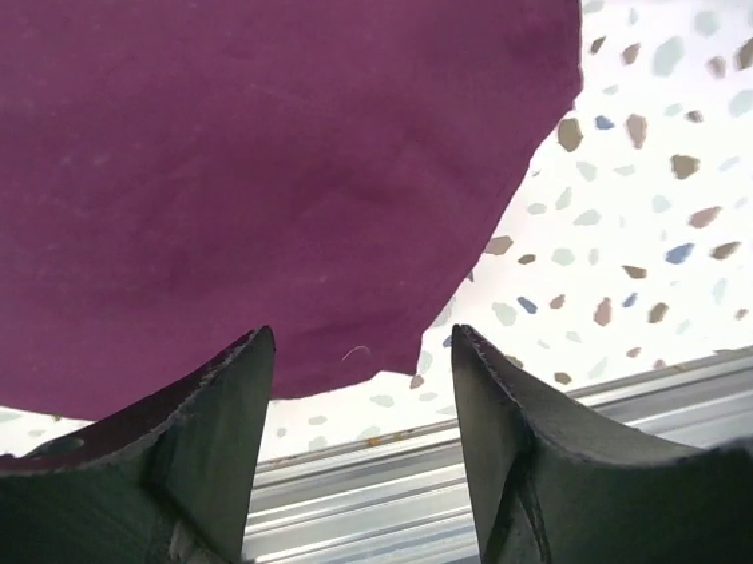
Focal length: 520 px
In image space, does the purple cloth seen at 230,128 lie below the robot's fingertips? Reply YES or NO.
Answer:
NO
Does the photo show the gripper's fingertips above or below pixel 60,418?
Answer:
above
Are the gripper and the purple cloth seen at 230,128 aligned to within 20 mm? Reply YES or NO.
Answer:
NO
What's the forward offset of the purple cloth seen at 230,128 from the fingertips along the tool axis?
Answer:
8.0 cm
